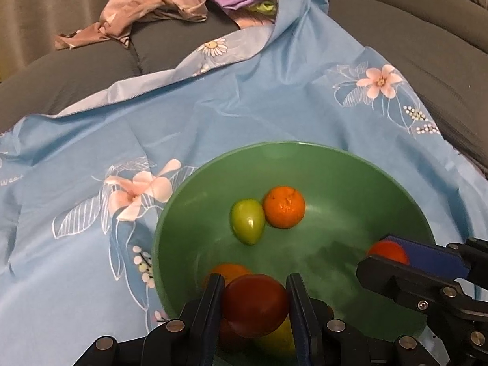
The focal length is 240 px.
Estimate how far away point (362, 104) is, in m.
0.466
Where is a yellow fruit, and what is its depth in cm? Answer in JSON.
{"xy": [278, 340], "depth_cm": 15.0}
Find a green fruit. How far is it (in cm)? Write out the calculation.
Pixel: (247, 221)
Edges: (247, 198), (247, 245)
Size in pixels = 245 − 198 = 47 px
Real size ≈ 4.4 cm
Distance = focal length × real size / size in pixels = 240 × 4.4 / 47 = 22.5 cm
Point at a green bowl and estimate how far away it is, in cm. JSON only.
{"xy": [337, 168], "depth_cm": 22.3}
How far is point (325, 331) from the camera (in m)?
0.074
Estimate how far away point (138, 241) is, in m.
0.201
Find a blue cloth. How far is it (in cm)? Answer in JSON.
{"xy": [61, 243], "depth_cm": 21.2}
